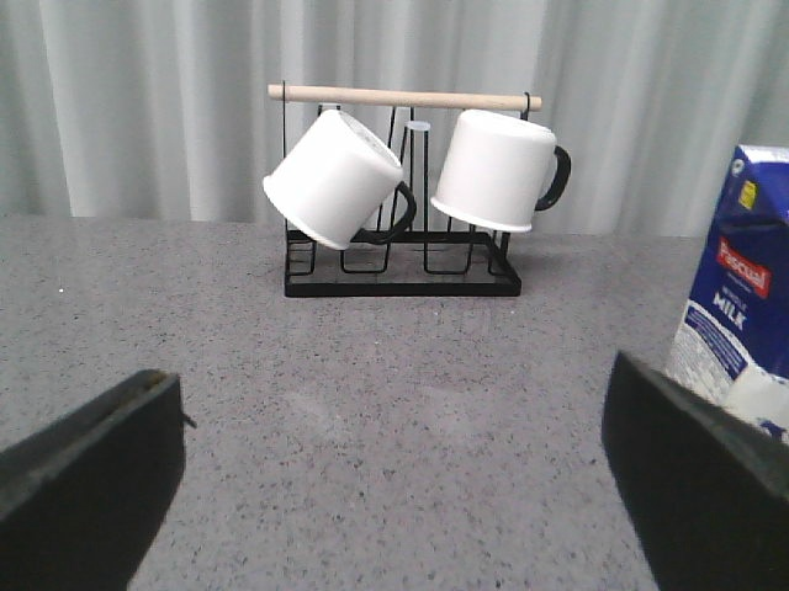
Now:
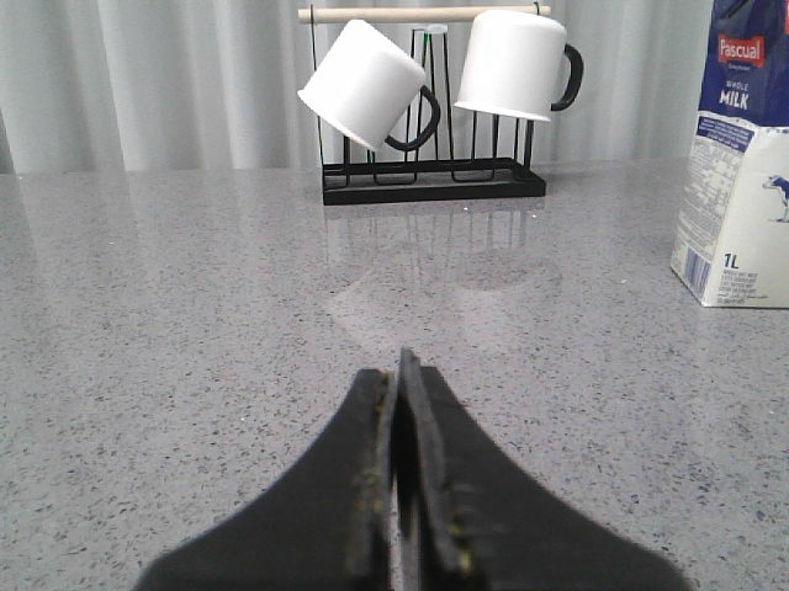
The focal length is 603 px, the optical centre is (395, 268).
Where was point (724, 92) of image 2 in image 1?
[719, 296]
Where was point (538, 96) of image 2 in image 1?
[518, 209]
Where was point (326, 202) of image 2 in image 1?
[287, 292]
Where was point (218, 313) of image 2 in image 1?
hidden
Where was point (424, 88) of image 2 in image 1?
[401, 184]
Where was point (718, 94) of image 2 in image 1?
[712, 293]
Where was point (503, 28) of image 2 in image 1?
[488, 137]
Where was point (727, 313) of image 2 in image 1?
hidden
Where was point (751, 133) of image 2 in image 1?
[744, 362]
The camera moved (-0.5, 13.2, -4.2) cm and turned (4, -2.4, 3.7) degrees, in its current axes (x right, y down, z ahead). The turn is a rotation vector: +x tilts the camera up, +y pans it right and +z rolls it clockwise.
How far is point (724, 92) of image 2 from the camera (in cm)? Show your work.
Same point in image 1: (719, 296)
Lens distortion: small
With the camera's turn undone = (719, 296) rotated by (-4, 2.4, -3.7) degrees = (756, 317)
Disparity in y = 317 - 92 = 225 px
Pixels from centre = 317 - 268 = 49 px
Depth = (focal length * move down - pixels from centre * move ahead) / disparity = (603 * 13.2 - 49 * (-4.2)) / 225 = (7959.6 - (-205.8)) / 225 = 8165.4 / 225 = 36.3 cm
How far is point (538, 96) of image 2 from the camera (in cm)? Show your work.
Same point in image 1: (518, 209)
Lens distortion: small
With the camera's turn undone = (518, 209) rotated by (-4, 2.4, -3.7) degrees = (541, 242)
Disparity in y = 242 - 96 = 146 px
Pixels from centre = 242 - 268 = -26 px
Depth = (focal length * move down - pixels from centre * move ahead) / disparity = (603 * 13.2 - (-26) * (-4.2)) / 146 = (7959.6 - 109.2) / 146 = 7850.4 / 146 = 53.8 cm
